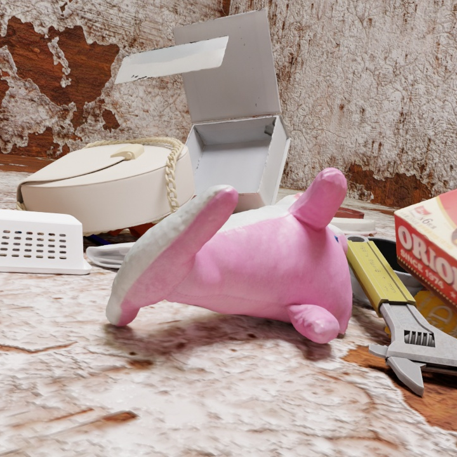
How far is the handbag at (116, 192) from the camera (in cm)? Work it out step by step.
Edges: (16, 196), (193, 180)
Actual size ≈ 23.5 cm
Apparent size = √((193 − 16)² + (196 − 180)²) = 178 px
Focal length ≈ 580 px
Depth = focal length × actual size / apparent size = 580 × 23.5 / 178 = 76.6 cm
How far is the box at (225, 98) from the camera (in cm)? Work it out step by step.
Edges: (217, 18), (251, 209)
Actual size ≈ 31.0 cm
Apparent size = √((251 − 217)² + (209 − 18)²) = 194 px
Depth = focal length × actual size / apparent size = 580 × 31.0 / 194 = 92.7 cm
